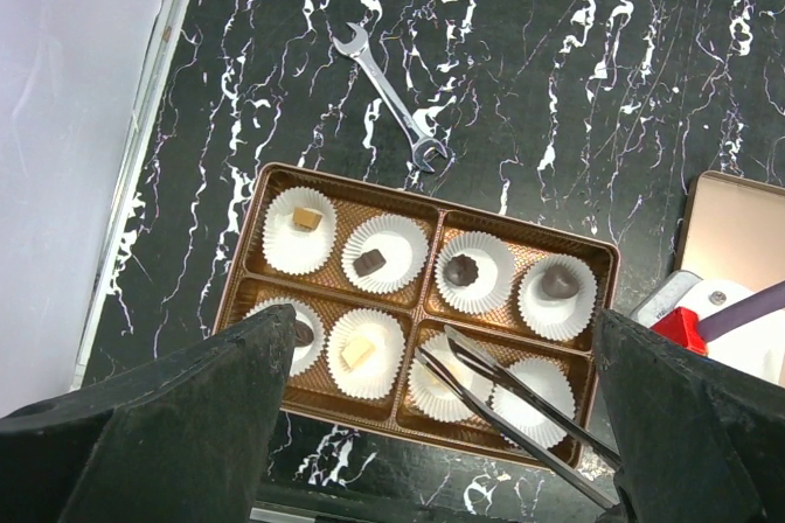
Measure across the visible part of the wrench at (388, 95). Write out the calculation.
Physical span ≈ 14.0 cm
Endpoints: (351, 41), (430, 155)
Apparent span = √((430 - 351)² + (155 - 41)²) = 139 px
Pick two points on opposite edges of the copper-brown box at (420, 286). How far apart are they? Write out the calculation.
Physical span ≈ 20.1 cm
Endpoints: (388, 434), (440, 200)
Apparent span = √((440 - 388)² + (434 - 200)²) = 240 px
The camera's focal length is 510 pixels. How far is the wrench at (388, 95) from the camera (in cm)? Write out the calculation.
Distance from the camera = focal length · physical span / apparent span = 510 · 14.0 / 139 = 51.4 cm
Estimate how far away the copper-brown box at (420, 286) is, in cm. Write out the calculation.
Distance from the camera = focal length · physical span / apparent span = 510 · 20.1 / 240 = 42.7 cm
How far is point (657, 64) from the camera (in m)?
0.52
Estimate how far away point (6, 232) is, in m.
0.40
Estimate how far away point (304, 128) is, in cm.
49.2
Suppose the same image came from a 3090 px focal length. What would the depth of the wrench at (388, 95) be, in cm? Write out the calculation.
Distance from the camera = focal length · physical span / apparent span = 3090 · 14.0 / 139 = 311.2 cm
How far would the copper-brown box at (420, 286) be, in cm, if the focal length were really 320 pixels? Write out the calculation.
Distance from the camera = focal length · physical span / apparent span = 320 · 20.1 / 240 = 26.8 cm
